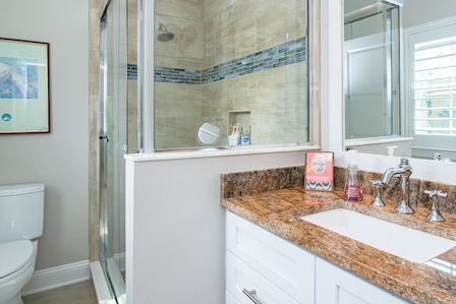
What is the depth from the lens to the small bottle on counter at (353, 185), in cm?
119.7
